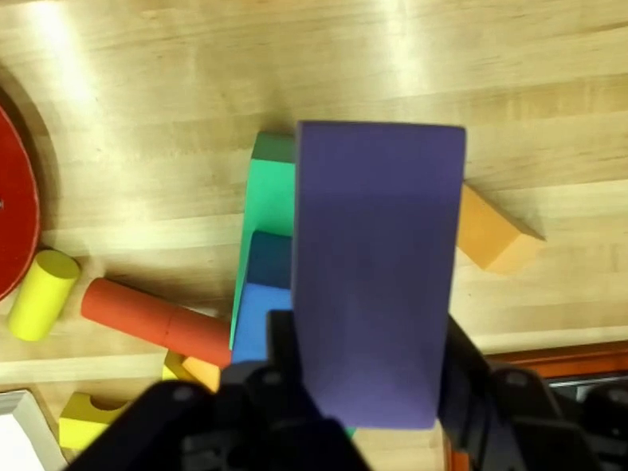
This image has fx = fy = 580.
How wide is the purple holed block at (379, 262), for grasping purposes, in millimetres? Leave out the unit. 38
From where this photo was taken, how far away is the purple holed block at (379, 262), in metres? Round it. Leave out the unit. 0.14
